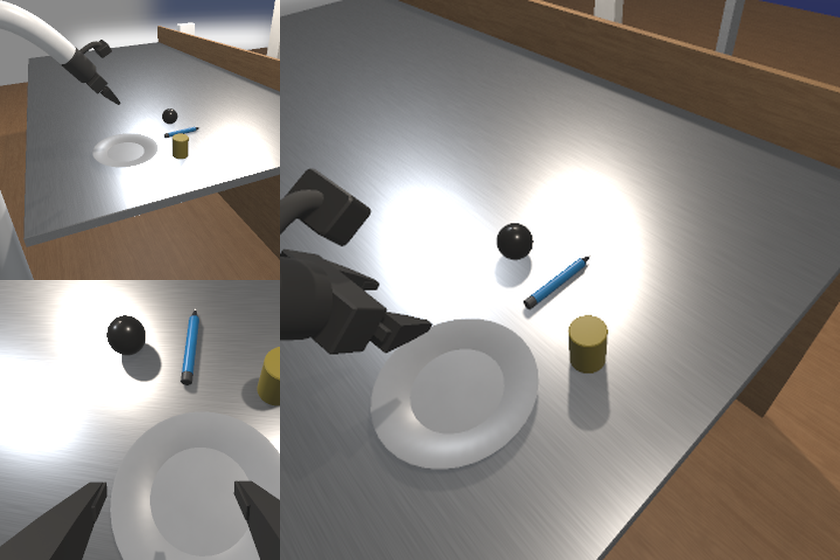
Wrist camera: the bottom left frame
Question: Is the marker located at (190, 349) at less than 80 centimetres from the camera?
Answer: yes

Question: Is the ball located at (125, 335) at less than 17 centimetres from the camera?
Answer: no

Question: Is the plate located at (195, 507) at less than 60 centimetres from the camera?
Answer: yes

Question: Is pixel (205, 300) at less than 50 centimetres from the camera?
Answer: yes

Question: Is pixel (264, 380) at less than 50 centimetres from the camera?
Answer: yes

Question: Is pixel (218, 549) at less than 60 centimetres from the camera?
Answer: yes

